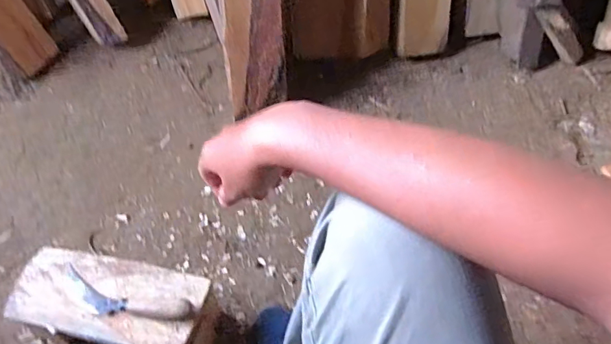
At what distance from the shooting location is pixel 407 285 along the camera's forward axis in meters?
0.324

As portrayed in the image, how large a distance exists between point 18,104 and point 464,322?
1.113 metres

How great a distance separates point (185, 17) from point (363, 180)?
42.69 inches

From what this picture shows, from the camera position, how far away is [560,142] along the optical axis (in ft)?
3.422

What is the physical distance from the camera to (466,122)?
1075 mm

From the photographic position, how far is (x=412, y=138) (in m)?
0.312

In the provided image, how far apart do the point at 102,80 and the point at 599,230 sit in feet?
3.648

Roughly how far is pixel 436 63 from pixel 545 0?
0.887 ft

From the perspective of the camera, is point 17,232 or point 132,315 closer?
point 132,315

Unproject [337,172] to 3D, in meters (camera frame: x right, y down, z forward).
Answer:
(0.022, 0.001, 0.330)

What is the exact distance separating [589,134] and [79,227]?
3.575 ft

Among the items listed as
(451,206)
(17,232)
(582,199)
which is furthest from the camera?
(17,232)

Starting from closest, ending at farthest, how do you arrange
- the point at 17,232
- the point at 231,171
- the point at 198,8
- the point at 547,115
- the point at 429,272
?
1. the point at 429,272
2. the point at 231,171
3. the point at 17,232
4. the point at 547,115
5. the point at 198,8

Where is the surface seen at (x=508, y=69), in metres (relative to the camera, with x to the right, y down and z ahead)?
(0.503, -0.253, 1.180)

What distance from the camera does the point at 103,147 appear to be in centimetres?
100.4

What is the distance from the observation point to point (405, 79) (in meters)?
1.176

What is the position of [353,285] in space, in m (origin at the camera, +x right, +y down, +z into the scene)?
(0.034, 0.081, 0.338)

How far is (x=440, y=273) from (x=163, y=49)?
41.96 inches

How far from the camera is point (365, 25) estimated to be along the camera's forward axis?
1.095 metres

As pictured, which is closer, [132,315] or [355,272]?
[355,272]

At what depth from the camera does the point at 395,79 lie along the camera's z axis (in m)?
1.176

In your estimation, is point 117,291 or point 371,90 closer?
point 117,291

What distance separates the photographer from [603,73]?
117.8 cm
